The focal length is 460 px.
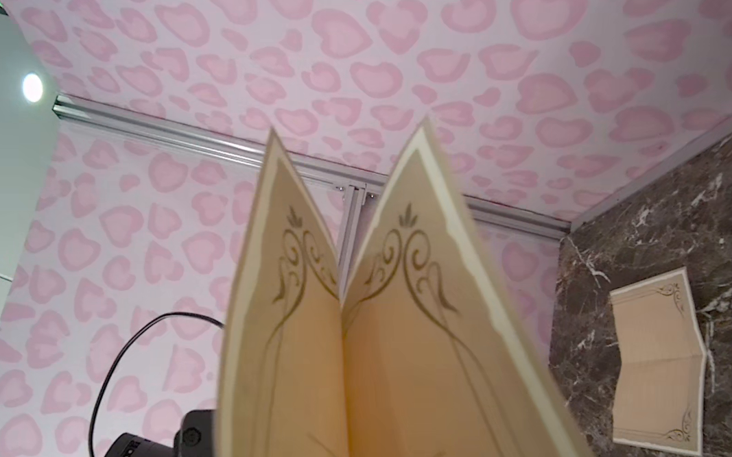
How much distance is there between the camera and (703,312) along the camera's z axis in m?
0.51

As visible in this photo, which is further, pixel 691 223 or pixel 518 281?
pixel 518 281

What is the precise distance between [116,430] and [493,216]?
74.5 centimetres

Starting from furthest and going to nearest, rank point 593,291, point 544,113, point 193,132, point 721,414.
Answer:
1. point 193,132
2. point 593,291
3. point 544,113
4. point 721,414

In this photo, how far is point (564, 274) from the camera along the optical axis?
81.4cm

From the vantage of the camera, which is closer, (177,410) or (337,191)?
(177,410)

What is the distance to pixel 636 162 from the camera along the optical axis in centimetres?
68.9

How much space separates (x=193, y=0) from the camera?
1.986 ft

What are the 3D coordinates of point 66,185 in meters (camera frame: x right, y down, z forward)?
(-0.540, -0.069, 0.817)

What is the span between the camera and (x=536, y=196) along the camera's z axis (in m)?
0.83

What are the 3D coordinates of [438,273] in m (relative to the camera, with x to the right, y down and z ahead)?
(0.015, 0.010, 0.101)

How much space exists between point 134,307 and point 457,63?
62.6 cm

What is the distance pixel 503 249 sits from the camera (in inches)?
34.96

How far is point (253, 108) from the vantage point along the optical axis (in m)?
0.77

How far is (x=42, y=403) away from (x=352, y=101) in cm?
67.6

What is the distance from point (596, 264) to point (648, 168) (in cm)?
14.3

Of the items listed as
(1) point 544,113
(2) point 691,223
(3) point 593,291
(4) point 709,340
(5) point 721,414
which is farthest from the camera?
(3) point 593,291

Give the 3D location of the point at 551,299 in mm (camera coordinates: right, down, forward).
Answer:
(343, 127, 865)

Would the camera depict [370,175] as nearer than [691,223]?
No

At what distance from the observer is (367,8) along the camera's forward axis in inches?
22.13

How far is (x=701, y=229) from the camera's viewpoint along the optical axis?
547 millimetres

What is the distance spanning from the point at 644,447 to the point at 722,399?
11.3cm

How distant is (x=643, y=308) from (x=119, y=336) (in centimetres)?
78.9
